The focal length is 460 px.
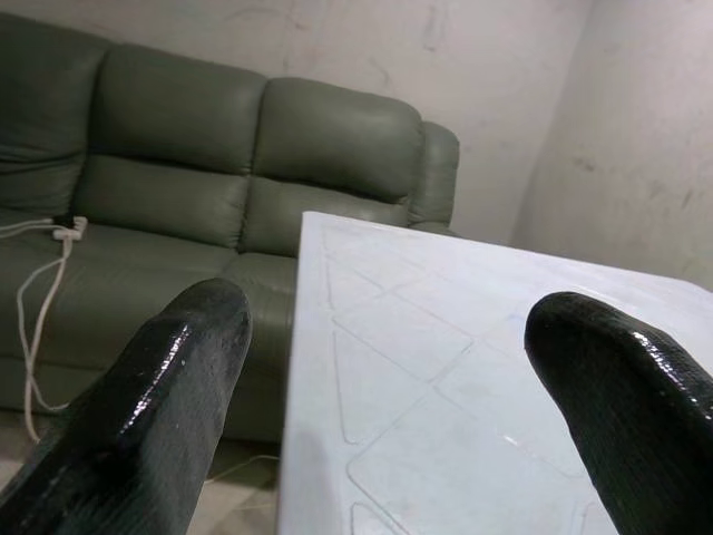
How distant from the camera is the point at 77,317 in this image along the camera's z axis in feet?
2.86

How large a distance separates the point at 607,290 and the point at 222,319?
0.72 metres

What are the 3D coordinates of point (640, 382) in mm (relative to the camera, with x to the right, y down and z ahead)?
(42, 17, 68)

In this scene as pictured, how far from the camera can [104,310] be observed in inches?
34.65

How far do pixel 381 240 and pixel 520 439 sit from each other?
0.43 metres

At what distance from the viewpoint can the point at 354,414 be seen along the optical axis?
27.7 centimetres

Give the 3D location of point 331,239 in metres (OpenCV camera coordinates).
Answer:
(-0.046, -0.039, 0.635)

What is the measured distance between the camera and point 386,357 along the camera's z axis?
352 millimetres

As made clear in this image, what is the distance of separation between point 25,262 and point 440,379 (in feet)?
3.11

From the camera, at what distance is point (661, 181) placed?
1137mm

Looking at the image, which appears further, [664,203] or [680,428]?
[664,203]

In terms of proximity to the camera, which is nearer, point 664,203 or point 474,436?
point 474,436

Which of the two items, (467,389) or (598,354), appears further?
(467,389)

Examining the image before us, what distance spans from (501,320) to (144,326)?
0.45 m

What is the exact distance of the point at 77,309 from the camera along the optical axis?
34.34 inches

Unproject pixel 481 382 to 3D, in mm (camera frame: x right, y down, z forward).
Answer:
(90, 89, 346)

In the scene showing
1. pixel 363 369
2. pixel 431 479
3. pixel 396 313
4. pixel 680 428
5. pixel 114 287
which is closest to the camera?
pixel 680 428

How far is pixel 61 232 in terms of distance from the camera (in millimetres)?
1058

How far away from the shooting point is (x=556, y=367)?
0.302 ft

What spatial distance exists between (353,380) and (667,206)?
110.9cm

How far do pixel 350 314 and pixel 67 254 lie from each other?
85.0 cm

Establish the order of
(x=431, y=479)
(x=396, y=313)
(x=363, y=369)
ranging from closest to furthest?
(x=431, y=479) → (x=363, y=369) → (x=396, y=313)

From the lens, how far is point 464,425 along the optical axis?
0.29 m
